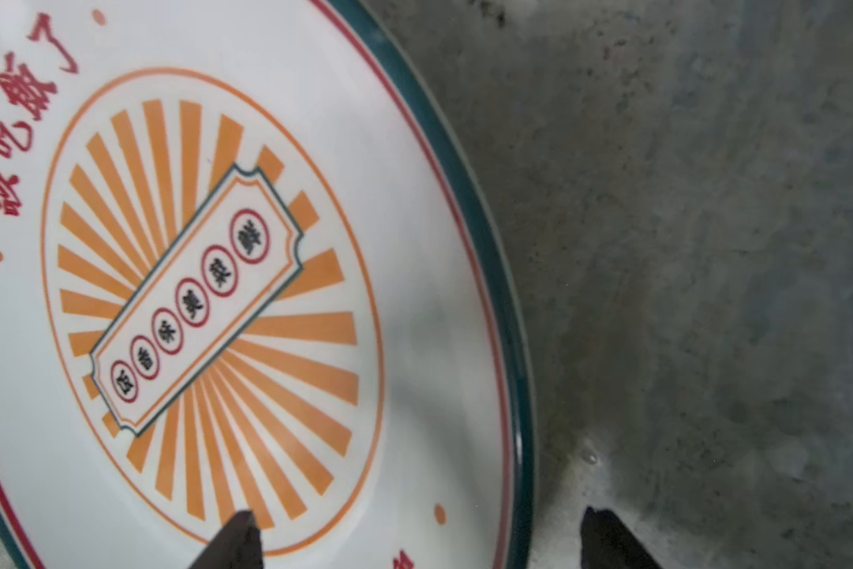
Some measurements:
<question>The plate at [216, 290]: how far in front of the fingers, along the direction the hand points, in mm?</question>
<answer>56 millimeters</answer>
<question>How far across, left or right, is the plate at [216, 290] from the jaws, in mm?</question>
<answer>Left by 51 millimeters</answer>
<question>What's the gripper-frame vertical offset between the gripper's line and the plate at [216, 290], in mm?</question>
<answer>Up by 14 millimeters</answer>
